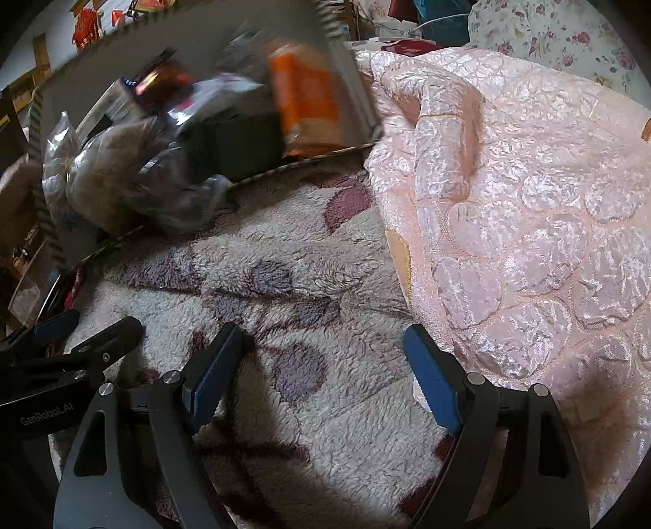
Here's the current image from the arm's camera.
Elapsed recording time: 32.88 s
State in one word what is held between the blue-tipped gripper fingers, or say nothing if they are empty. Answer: nothing
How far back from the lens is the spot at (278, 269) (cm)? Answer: approximately 12.4 centimeters
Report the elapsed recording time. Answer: The elapsed recording time is 32.88 s.
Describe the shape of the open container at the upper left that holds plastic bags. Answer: rectangular
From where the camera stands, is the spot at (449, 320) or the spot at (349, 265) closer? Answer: the spot at (449, 320)
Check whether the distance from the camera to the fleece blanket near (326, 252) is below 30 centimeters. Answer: yes
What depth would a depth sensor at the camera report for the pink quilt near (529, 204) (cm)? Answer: approximately 8.1 centimeters
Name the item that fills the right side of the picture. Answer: a shiny pink quilt
